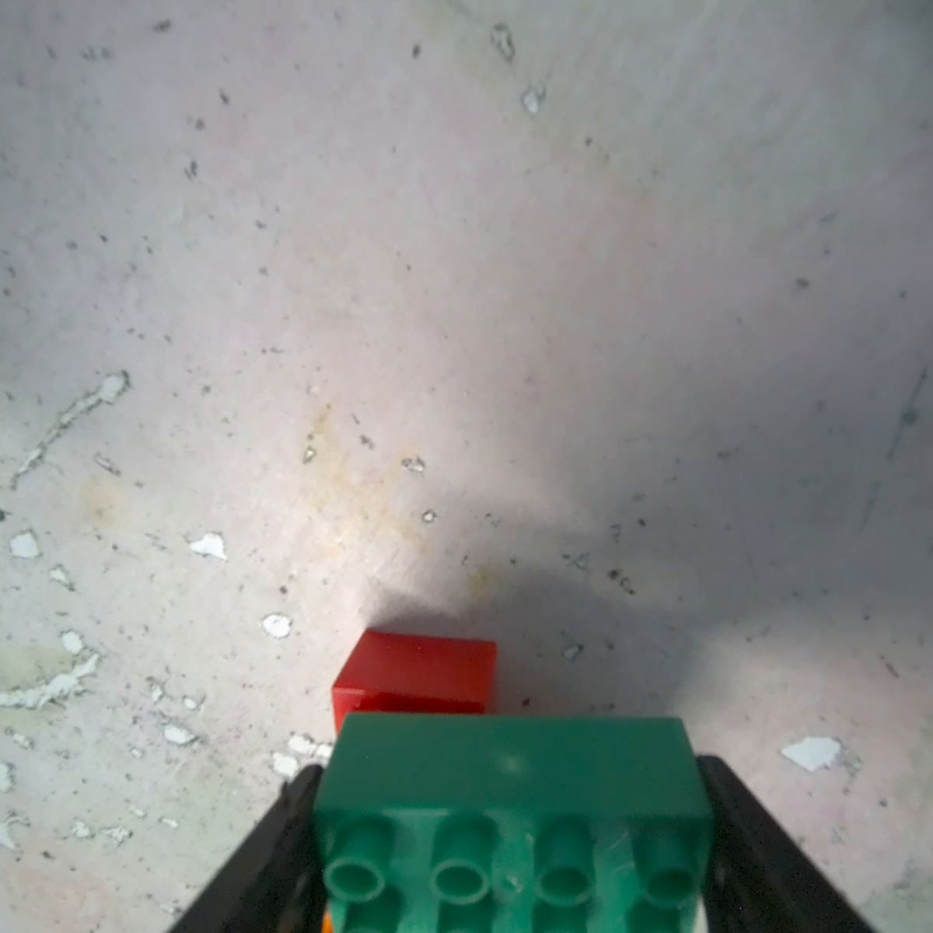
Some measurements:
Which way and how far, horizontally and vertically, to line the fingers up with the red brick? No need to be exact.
Left: 2 cm, up: 0 cm.
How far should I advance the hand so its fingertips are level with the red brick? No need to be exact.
2 cm.
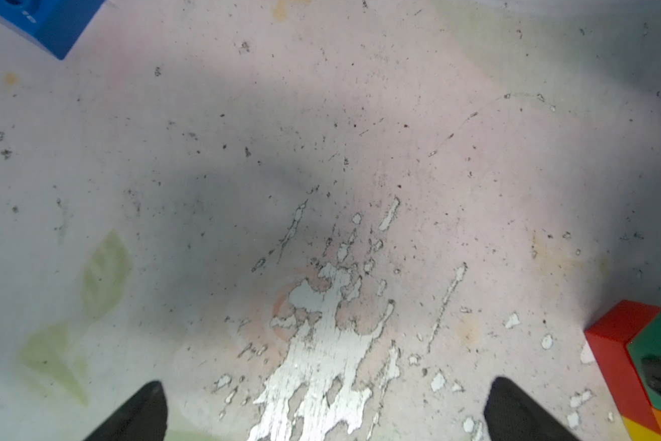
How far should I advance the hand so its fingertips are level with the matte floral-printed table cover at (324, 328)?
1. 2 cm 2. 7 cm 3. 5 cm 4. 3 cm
3. 5 cm
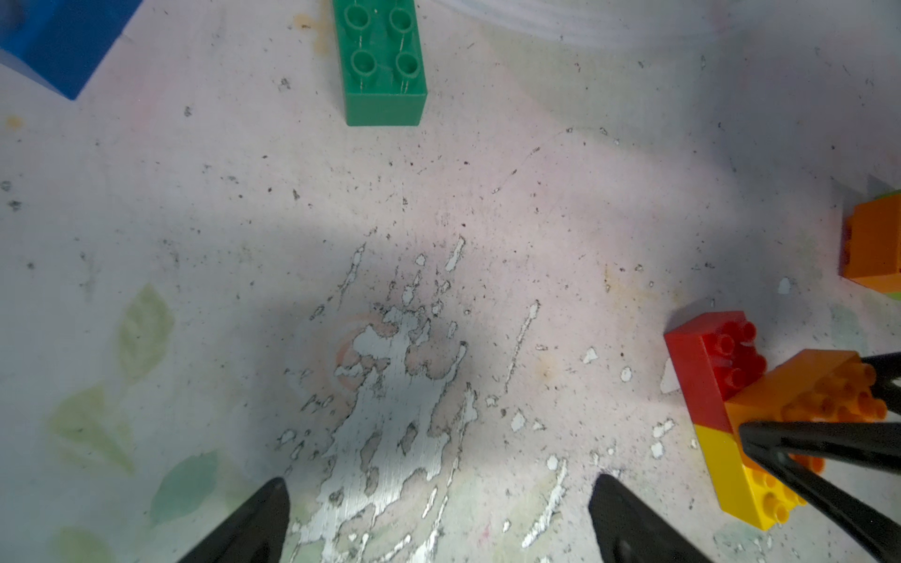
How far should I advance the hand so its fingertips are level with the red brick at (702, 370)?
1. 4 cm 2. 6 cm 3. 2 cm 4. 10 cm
2. 6 cm
